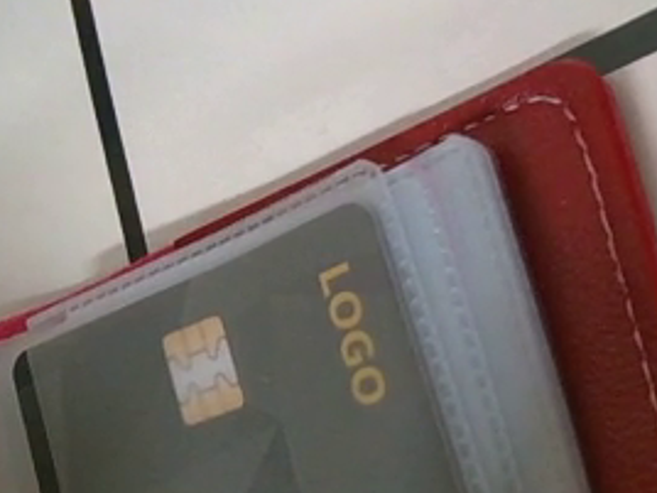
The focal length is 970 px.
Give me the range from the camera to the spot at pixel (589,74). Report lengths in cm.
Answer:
Around 9.4 centimetres
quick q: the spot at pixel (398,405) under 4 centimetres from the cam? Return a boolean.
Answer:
False
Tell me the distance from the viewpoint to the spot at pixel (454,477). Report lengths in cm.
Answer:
Around 9.3 centimetres
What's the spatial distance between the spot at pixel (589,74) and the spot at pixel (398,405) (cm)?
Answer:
Around 3.8 centimetres
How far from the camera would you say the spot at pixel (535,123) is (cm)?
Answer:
Around 9.5 centimetres
